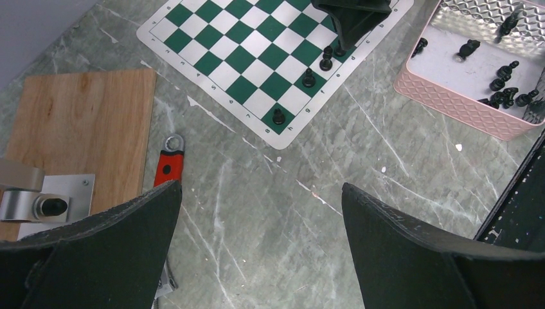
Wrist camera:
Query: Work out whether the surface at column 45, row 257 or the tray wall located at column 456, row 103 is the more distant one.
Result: tray wall located at column 456, row 103
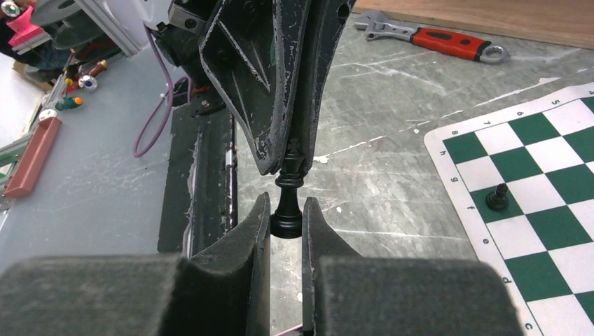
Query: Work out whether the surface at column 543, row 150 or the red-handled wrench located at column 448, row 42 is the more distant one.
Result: red-handled wrench located at column 448, row 42
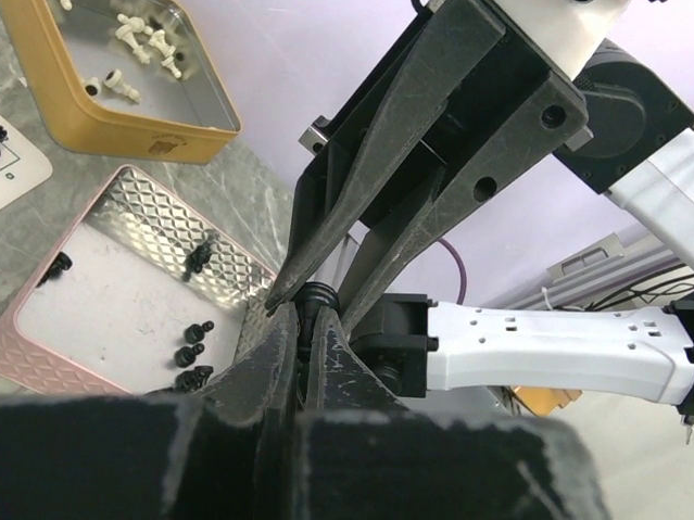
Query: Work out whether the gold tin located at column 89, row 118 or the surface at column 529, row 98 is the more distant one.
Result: gold tin located at column 89, row 118
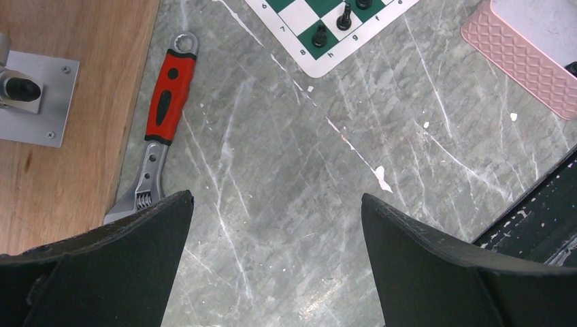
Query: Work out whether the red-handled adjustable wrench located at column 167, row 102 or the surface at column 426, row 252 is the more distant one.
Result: red-handled adjustable wrench located at column 167, row 102
